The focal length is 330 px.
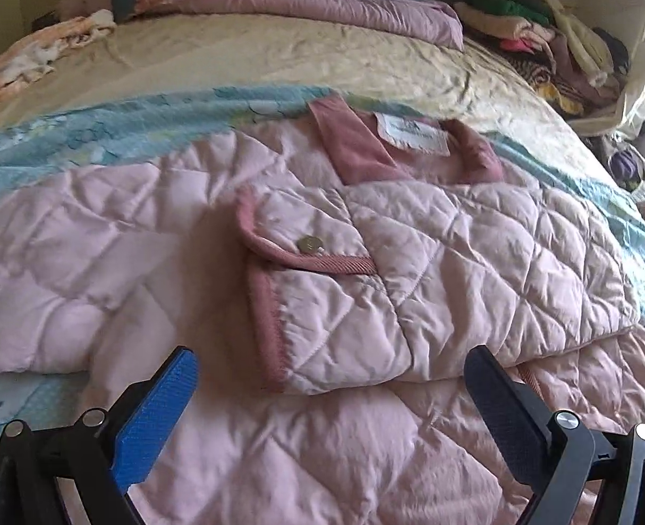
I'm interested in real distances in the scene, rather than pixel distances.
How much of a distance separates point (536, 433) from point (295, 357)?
0.352 ft

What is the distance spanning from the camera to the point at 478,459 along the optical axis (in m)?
0.152

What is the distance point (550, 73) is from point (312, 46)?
130.5 centimetres

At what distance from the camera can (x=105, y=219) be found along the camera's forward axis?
0.657 feet

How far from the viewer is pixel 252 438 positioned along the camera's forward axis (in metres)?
0.146

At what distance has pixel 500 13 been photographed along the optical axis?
1056 millimetres

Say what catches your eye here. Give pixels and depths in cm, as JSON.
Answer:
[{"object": "pink quilted jacket", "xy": [435, 268], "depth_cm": 20.1}]

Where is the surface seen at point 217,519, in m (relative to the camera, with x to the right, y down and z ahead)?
(-0.051, 0.123, 0.115)

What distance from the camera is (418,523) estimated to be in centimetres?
12.6

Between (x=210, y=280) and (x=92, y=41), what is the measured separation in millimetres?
919

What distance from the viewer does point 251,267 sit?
0.178 m

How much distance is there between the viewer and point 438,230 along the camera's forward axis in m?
0.222

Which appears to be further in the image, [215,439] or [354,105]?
[354,105]

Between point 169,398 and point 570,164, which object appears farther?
point 570,164

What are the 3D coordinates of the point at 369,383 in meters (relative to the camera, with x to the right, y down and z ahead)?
(0.024, 0.061, 0.157)

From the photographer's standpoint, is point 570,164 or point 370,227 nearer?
point 370,227

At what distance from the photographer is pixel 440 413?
0.561 feet

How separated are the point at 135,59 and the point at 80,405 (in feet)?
2.089
